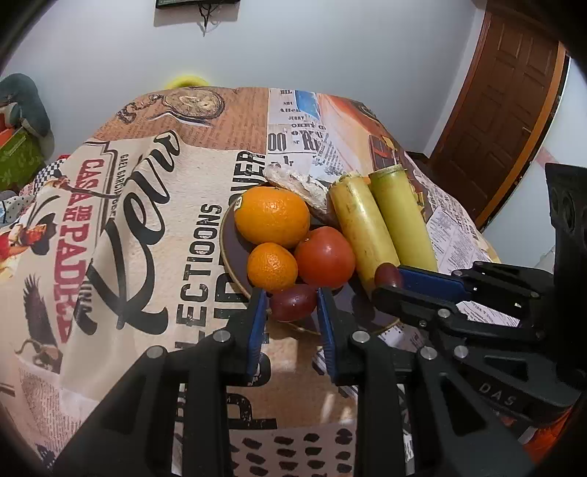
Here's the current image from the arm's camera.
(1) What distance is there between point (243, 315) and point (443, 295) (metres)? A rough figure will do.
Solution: roughly 0.12 m
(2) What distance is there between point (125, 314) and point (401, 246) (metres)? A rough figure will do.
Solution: roughly 0.23 m
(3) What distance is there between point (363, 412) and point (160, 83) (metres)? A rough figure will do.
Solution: roughly 1.30 m
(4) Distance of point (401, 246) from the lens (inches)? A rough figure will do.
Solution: Estimated at 7 in.
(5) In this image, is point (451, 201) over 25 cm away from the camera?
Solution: yes
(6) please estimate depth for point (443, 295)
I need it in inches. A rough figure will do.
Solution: 5 in from the camera.
